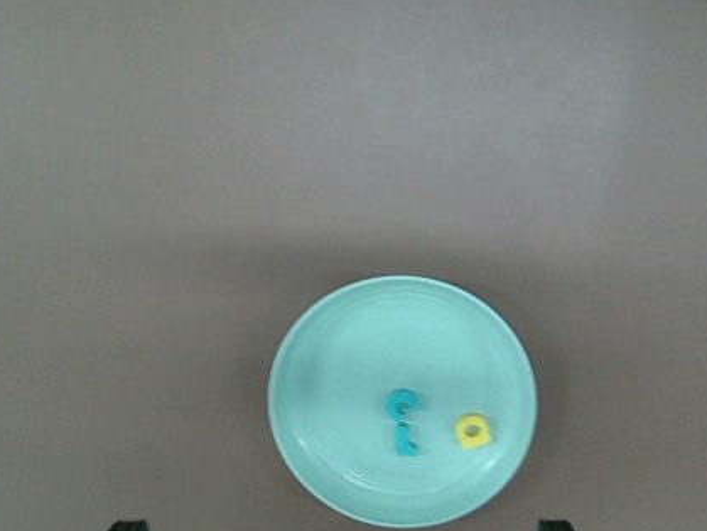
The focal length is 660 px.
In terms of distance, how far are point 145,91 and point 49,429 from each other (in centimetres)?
28.5

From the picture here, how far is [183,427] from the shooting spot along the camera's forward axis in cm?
53.2

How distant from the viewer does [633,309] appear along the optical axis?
18.79 inches

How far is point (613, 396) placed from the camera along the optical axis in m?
0.489

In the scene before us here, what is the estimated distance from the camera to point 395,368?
501mm

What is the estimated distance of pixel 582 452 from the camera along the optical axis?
0.498 metres

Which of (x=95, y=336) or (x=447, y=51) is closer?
(x=447, y=51)

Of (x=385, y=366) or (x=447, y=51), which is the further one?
(x=385, y=366)

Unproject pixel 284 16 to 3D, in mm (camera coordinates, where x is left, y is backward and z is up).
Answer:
(49, -474, 178)

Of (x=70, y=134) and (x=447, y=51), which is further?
(x=70, y=134)

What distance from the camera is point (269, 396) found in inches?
19.32

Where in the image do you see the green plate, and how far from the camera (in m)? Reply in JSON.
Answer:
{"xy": [350, 356], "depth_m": 0.503}

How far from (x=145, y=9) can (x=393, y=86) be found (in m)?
0.188

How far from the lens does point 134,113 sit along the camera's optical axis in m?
0.497

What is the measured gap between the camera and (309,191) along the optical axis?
492mm

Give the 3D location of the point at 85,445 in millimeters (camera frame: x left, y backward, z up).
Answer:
(221, -544, -149)

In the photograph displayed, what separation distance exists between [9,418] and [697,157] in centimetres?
57.5

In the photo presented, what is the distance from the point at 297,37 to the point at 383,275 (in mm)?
183
